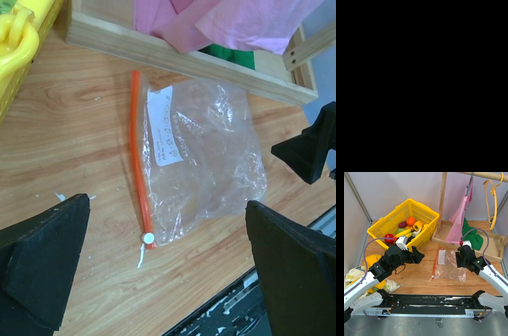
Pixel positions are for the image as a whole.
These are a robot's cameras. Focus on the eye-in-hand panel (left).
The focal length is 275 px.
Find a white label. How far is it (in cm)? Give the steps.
Position in the image: (163, 126)
Edge pixels: (159, 91), (169, 163)
Size in pixels = √((169 − 159)² + (163 − 91)²) = 73 px
Actual size ≈ 10.7 cm
Depth = focal length × actual size ÷ size in pixels = 275 × 10.7 ÷ 73 = 40.3 cm
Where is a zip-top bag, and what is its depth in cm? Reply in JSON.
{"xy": [208, 157], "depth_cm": 49.9}
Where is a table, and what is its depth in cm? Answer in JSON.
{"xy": [59, 155], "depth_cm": 36.9}
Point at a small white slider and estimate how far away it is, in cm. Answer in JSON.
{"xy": [148, 239], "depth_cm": 39.3}
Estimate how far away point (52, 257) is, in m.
0.10
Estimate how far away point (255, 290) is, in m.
0.47
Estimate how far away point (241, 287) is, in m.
0.46
